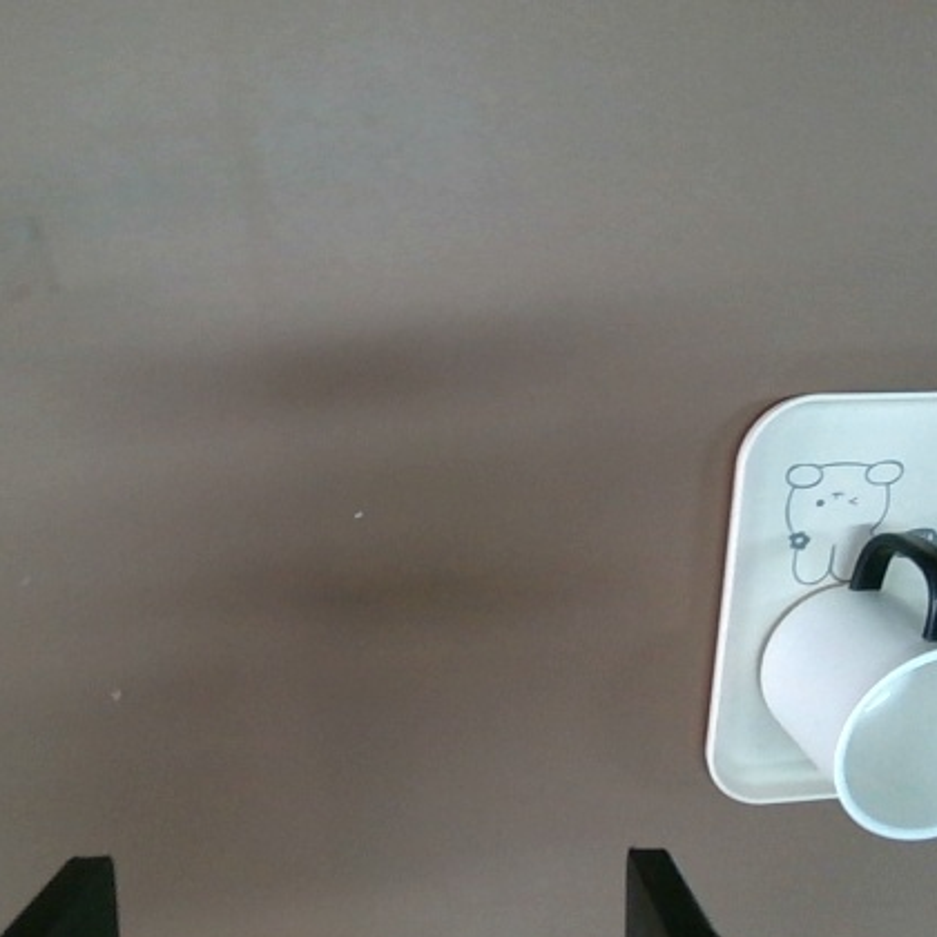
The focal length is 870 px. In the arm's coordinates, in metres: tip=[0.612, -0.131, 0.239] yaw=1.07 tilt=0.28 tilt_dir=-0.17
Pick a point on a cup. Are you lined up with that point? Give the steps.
Cup: at (922, 723)
Spot straight below the gripper: (356, 499)
Gap right in the picture ≈ 0.274 m
Gap up in the picture ≈ -0.119 m
Picture right, in the arm's axes = (cos(yaw), sin(yaw)) = (cos(1.07), sin(1.07)) = (0.480, 0.877)
Picture up, in the arm's axes = (-sin(yaw), cos(yaw)) = (-0.877, 0.480)
Move = gap right · picture right + gap up · picture up = 0.274 · (0.480, 0.877) + (-0.119) · (-0.877, 0.480) = (0.236, 0.183) m
Goal = tip + move = (0.612, -0.131) + (0.236, 0.183) = (0.848, 0.052) m
Length of the move = √(0.236² + 0.183²) = 0.299 m
Lined up (within 0.02 m)? 0.299 ≥ 0.02, so no
